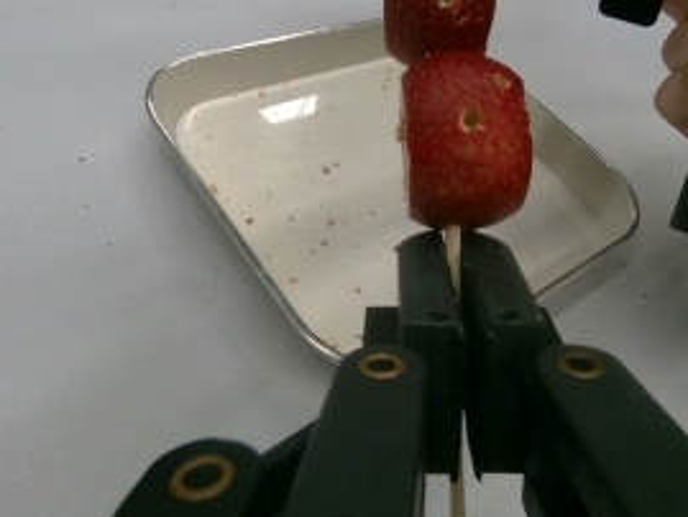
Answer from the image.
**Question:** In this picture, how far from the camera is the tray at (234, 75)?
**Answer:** 9.0 in

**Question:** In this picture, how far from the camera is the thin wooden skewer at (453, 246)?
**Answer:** 3.7 in

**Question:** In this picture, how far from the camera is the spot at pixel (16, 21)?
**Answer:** 9.5 in

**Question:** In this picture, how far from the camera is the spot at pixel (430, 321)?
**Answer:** 3.0 in

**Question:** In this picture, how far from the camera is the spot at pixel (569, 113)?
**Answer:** 10.7 in

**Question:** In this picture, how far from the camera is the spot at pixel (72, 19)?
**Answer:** 9.8 in

